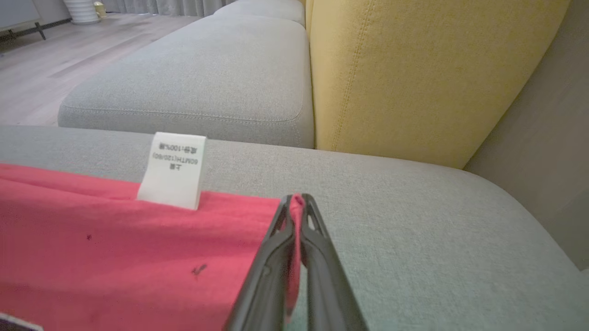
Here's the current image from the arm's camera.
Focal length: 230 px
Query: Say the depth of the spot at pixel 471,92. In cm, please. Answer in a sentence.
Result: The range from the camera to the spot at pixel 471,92 is 34.2 centimeters.
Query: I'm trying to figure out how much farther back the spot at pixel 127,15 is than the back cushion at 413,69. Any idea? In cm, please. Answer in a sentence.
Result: The offset in depth of the spot at pixel 127,15 relative to the back cushion at 413,69 is 248.0 centimeters.
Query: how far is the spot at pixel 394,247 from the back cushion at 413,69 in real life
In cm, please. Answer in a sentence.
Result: The back cushion at 413,69 and the spot at pixel 394,247 are 26.5 centimeters apart.
